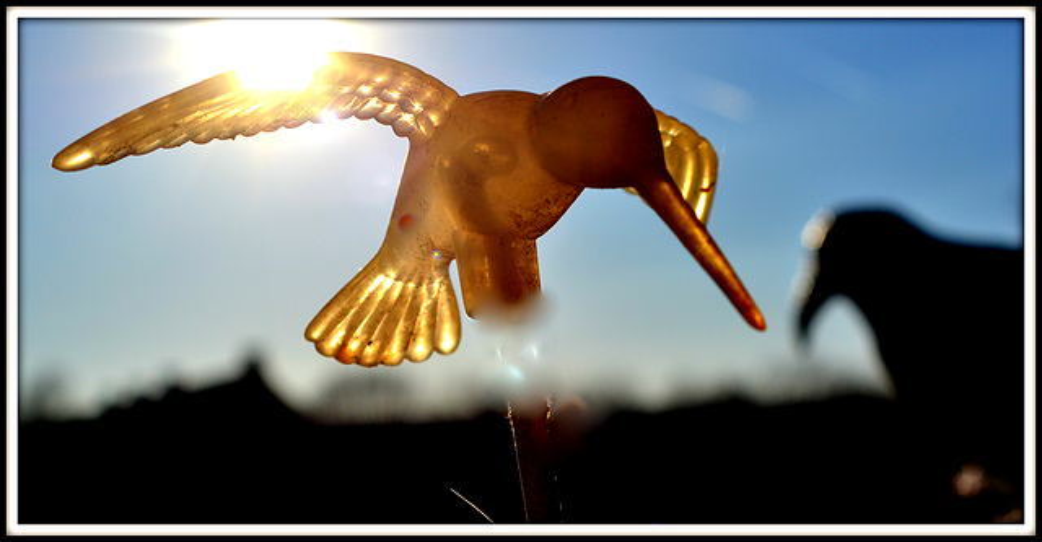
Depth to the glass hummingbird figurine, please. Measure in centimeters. 14.1 centimeters
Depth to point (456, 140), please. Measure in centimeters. 14.1 centimeters
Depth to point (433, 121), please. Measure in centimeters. 14.4 centimeters
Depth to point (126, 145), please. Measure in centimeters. 12.4 centimeters
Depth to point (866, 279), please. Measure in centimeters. 16.8 centimeters
